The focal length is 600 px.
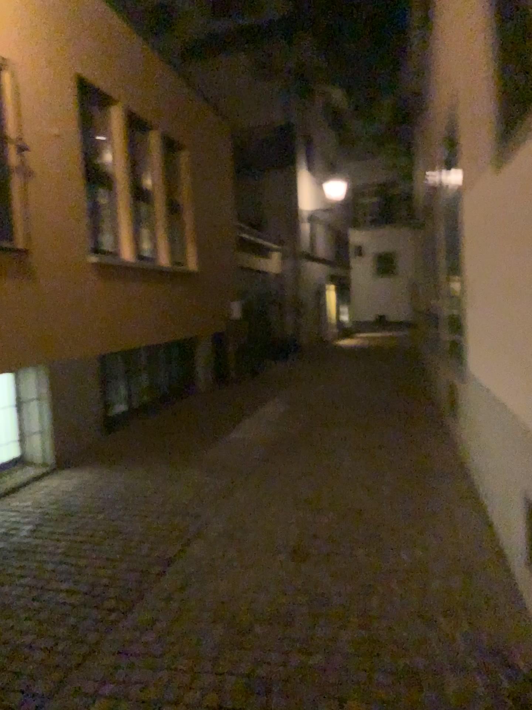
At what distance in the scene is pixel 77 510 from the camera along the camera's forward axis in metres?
4.54

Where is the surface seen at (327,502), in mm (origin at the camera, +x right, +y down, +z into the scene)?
(469, 1167, 4504)

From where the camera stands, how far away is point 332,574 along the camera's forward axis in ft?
10.9

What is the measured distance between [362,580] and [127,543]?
5.28 feet

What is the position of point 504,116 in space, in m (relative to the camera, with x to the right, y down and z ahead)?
(1.26, -1.21, 3.14)

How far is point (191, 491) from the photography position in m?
4.96

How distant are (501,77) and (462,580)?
263 centimetres

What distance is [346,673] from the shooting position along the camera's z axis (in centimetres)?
242

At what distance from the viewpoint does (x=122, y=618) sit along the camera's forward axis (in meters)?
3.02

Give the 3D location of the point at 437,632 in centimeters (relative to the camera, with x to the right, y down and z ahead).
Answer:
(77, 127, 265)

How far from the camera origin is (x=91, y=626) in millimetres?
2955

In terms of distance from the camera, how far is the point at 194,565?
3572 millimetres

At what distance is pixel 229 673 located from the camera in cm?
250

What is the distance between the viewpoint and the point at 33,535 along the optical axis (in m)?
4.08
